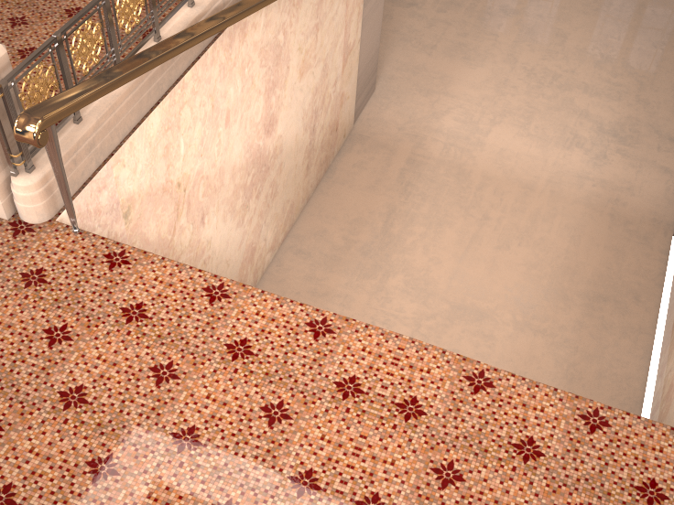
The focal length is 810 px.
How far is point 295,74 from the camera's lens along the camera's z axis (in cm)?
739

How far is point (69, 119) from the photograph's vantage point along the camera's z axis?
4.50 meters

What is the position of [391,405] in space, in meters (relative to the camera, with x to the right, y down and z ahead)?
(0.25, 0.71, 3.71)

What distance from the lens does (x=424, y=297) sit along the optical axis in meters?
8.12

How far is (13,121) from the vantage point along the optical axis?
4054 millimetres

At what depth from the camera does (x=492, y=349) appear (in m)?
7.71

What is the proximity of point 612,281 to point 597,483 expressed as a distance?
208 inches

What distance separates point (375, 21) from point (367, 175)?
1.76 meters

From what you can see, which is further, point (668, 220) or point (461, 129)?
point (461, 129)

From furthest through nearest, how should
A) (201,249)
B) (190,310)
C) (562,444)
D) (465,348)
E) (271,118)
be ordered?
(465,348) > (271,118) > (201,249) > (190,310) > (562,444)

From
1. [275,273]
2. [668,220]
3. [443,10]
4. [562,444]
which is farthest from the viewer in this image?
[443,10]

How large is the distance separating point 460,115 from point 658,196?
2582 millimetres

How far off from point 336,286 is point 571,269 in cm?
252

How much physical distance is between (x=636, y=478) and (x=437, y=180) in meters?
6.13

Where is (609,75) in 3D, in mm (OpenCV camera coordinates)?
(3664, -2367, 11003)

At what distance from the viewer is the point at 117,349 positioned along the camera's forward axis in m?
3.85

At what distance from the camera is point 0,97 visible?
393 cm

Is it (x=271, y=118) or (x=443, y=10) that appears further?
(x=443, y=10)

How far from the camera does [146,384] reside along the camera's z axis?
3724 millimetres

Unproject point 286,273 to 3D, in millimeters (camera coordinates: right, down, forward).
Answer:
(-514, 224, 8247)

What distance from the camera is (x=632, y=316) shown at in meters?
8.09

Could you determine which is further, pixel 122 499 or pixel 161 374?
pixel 161 374

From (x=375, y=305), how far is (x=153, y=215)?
308cm
